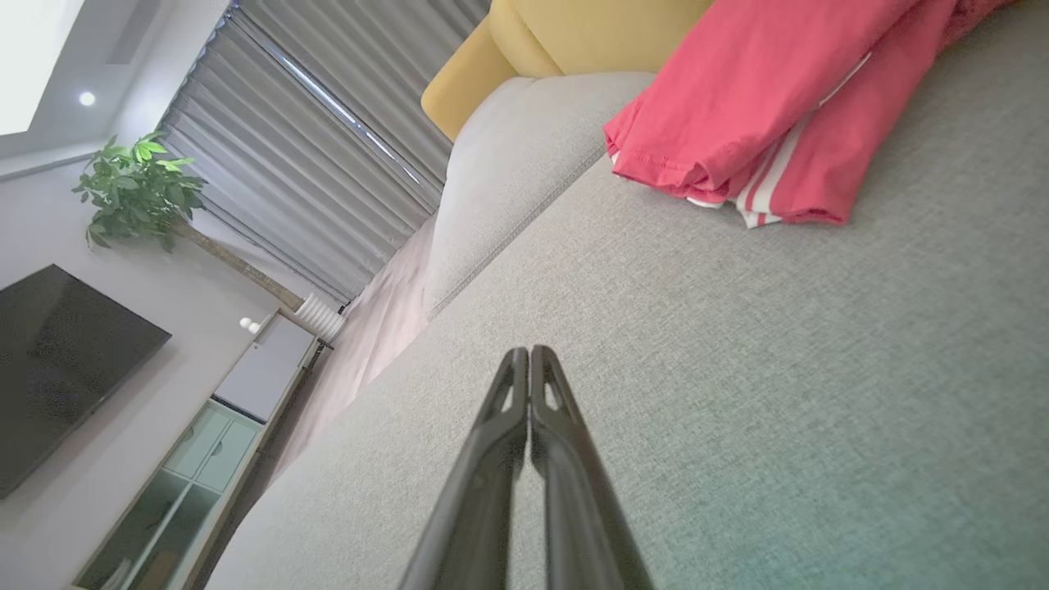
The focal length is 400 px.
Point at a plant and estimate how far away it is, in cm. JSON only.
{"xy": [143, 195], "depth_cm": 256.9}
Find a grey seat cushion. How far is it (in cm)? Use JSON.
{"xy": [511, 166], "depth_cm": 71.0}
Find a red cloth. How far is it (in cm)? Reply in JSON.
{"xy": [756, 128], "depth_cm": 17.1}
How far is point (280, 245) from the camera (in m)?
3.73
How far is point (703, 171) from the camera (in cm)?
19.2
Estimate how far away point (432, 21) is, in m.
2.97
